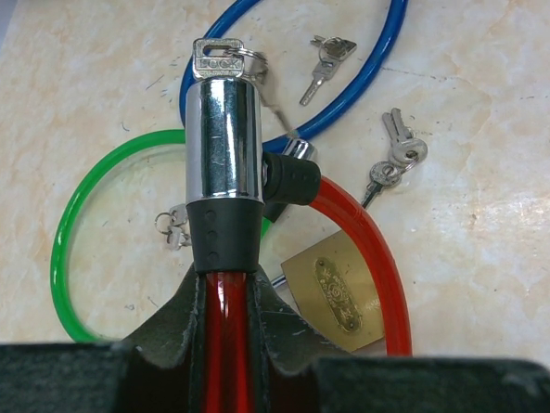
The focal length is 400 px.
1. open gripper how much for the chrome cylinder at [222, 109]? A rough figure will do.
around 1 inch
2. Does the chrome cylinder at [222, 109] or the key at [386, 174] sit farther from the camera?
the key
